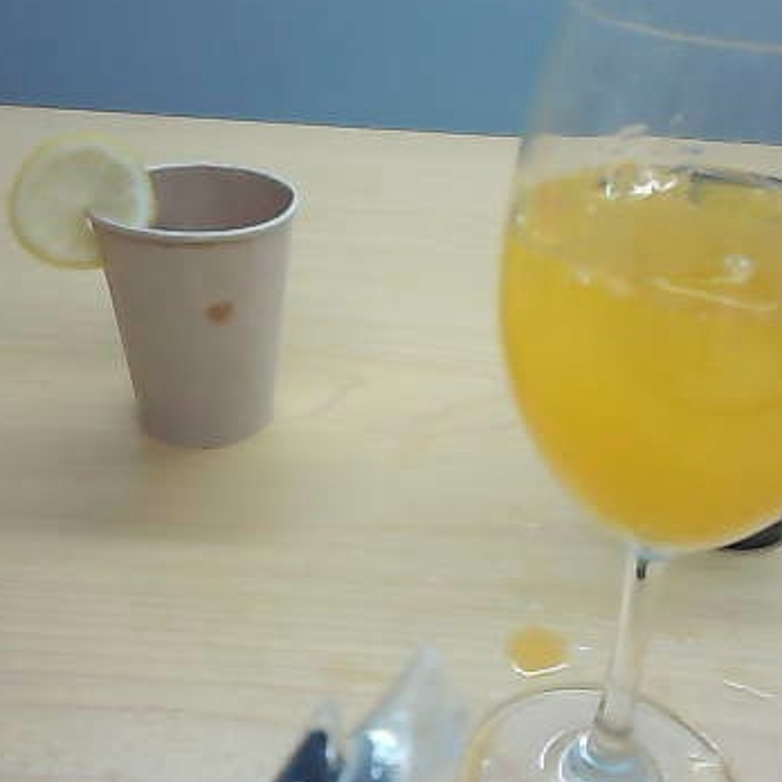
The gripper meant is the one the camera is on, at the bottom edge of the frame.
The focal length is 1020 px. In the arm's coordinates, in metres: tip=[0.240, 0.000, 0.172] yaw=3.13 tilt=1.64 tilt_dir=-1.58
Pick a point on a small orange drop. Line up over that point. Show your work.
Small orange drop: at (535, 652)
Spot straight below the gripper: below the picture
Offset right in the picture ≈ 0.040 m
Offset up in the picture ≈ 0.179 m
Picture right, in the arm's axes = (cos(yaw), sin(yaw)) = (cos(3.13), sin(3.13)) = (-1.000, 0.012)
Picture up, in the arm's axes = (-sin(yaw), cos(yaw)) = (-0.012, -1.000)
Move = offset right × picture right + offset up × picture up = 0.040 × (-1.000, 0.012) + 0.179 × (-0.012, -1.000) = (-0.042, -0.179) m
Goal = tip + move = (0.240, 0.000) + (-0.042, -0.179) = (0.198, -0.179) m
Length of the move = √((-0.042)² + (-0.179)²) = 0.184 m
Lined up before the move (within 0.02 m)? 0.184 ≥ 0.02, so no
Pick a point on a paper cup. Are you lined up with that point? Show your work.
Paper cup: at (205, 299)
Spot straight below the gripper: below the picture
Offset right in the picture ≈ -0.075 m
Offset up in the picture ≈ 0.267 m
Picture right, in the arm's axes = (cos(yaw), sin(yaw)) = (cos(3.13), sin(3.13)) = (-1.000, 0.012)
Picture up, in the arm's axes = (-sin(yaw), cos(yaw)) = (-0.012, -1.000)
Move = offset right × picture right + offset up × picture up = -0.075 × (-1.000, 0.012) + 0.267 × (-0.012, -1.000) = (0.072, -0.268) m
Goal = tip + move = (0.240, 0.000) + (0.072, -0.268) = (0.312, -0.268) m
Length of the move = √(0.072² + (-0.268)²) = 0.278 m
Lined up (within 0.02 m)? 0.278 ≥ 0.02, so no
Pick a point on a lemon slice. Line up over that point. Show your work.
Lemon slice: at (70, 201)
Spot straight below the gripper: below the picture
Offset right in the picture ≈ -0.119 m
Offset up in the picture ≈ 0.271 m
Picture right, in the arm's axes = (cos(yaw), sin(yaw)) = (cos(3.13), sin(3.13)) = (-1.000, 0.012)
Picture up, in the arm's axes = (-sin(yaw), cos(yaw)) = (-0.012, -1.000)
Move = offset right × picture right + offset up × picture up = -0.119 × (-1.000, 0.012) + 0.271 × (-0.012, -1.000) = (0.116, -0.272) m
Goal = tip + move = (0.240, 0.000) + (0.116, -0.272) = (0.356, -0.272) m
Length of the move = √(0.116² + (-0.272)²) = 0.296 m
Lined up before the move (within 0.02 m)? 0.296 ≥ 0.02, so no
